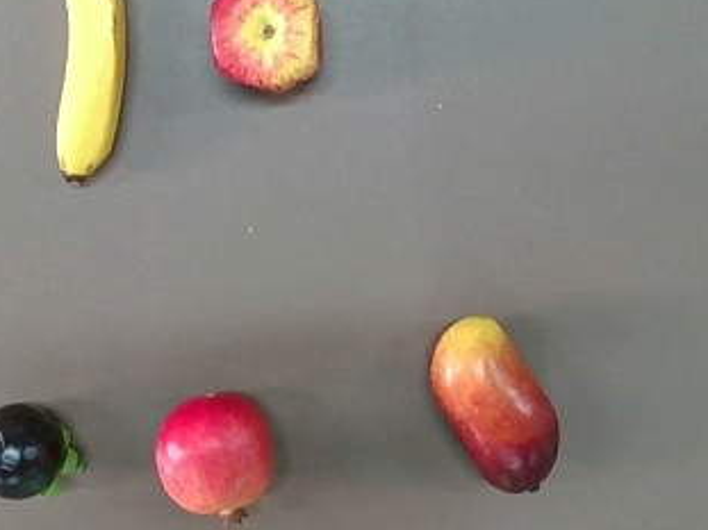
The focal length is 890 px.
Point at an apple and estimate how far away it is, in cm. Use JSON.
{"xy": [265, 17], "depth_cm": 52.3}
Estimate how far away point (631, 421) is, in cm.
61.2
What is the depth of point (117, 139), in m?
0.584
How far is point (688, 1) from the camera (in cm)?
55.3
